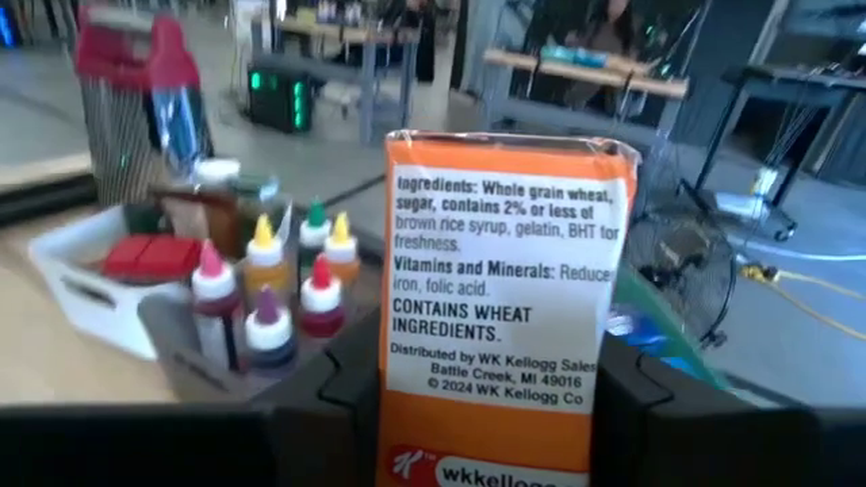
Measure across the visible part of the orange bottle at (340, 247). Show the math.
True size ≈ 4.8 cm
Opposite edges: (333, 229), (353, 281)
Size in pixels = √((353 − 333)² + (281 − 229)²) = 56 px
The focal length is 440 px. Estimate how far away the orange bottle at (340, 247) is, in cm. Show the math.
Distance = focal length × true size / size in pixels = 440 × 4.8 / 56 = 37.7 cm
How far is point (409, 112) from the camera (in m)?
4.207
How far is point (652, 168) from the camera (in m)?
2.741
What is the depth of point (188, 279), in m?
0.356
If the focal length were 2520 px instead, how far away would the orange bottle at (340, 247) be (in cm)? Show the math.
Distance = focal length × true size / size in pixels = 2520 × 4.8 / 56 = 216.0 cm
